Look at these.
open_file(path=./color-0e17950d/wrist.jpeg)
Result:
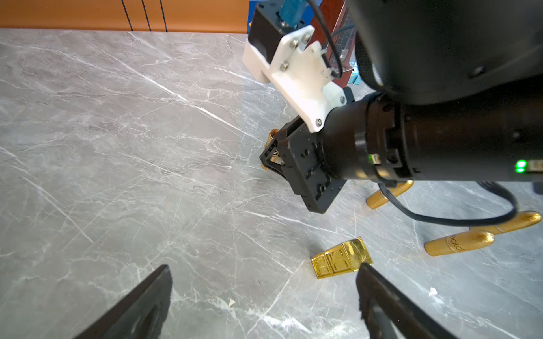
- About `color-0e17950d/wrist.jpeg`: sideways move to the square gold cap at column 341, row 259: 6.9 cm right
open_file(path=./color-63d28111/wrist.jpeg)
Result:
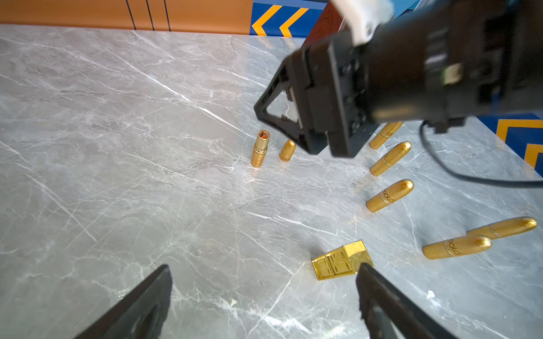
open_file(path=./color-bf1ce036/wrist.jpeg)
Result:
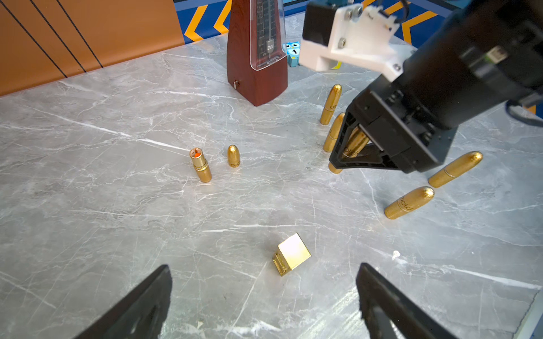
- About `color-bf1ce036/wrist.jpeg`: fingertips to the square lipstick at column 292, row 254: 8.5 cm
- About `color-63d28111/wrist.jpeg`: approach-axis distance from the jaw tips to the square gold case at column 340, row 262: 6.1 cm
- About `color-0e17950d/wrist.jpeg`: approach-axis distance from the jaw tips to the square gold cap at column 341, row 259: 5.7 cm
